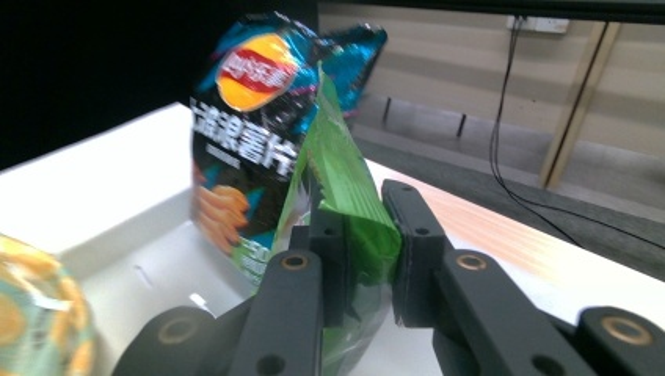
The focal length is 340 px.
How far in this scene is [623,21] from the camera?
688mm

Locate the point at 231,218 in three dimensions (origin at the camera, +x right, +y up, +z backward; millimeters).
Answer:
(-70, -22, -236)

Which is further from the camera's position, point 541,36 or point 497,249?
point 541,36

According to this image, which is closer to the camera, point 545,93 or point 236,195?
point 236,195

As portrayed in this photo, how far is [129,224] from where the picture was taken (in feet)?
1.006

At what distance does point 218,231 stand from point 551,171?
1.431 metres

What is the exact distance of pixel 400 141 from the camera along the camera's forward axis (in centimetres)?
177.2

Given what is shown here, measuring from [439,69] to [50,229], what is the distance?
1.379 meters

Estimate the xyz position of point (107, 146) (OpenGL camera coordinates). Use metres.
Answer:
(-0.330, 0.060, -0.498)

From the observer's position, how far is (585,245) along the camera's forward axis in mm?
1157

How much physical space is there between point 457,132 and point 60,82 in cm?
169.5

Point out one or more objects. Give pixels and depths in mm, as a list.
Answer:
- green packet [353,220]: 80 mm

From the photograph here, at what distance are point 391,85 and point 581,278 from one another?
1412mm

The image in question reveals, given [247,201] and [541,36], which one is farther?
[541,36]

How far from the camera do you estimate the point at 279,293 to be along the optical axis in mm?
61

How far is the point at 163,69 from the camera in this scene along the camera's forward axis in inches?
53.57

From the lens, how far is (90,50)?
1158mm

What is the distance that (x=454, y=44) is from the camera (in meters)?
1.305
